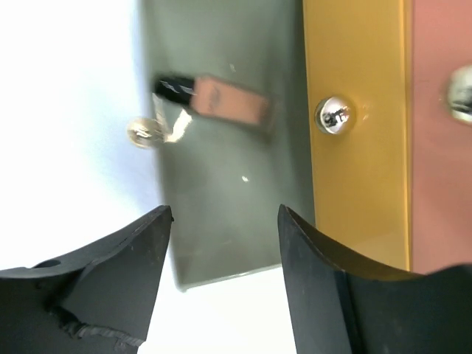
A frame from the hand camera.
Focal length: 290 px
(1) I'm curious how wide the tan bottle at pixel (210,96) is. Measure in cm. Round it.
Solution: 3 cm.
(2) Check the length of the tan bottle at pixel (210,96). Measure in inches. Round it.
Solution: 4 in.
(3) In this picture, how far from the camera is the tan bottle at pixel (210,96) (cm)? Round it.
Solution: 23 cm.
